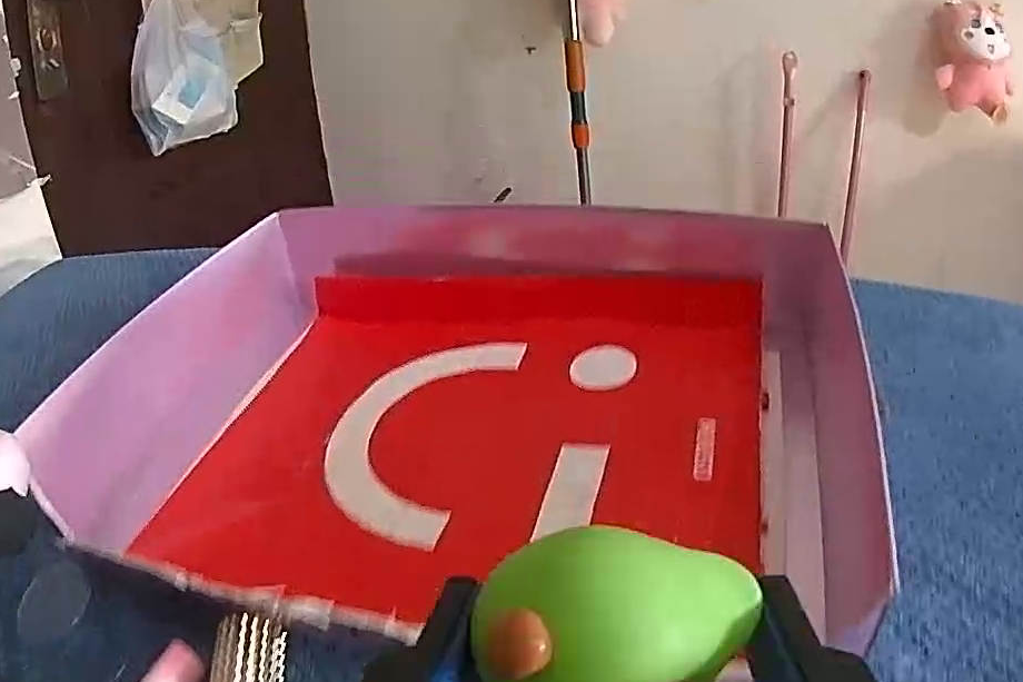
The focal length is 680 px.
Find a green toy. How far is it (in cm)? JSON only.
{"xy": [597, 629], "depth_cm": 9.1}
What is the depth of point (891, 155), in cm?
123.1
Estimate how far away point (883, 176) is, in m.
1.26
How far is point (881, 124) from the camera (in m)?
1.20
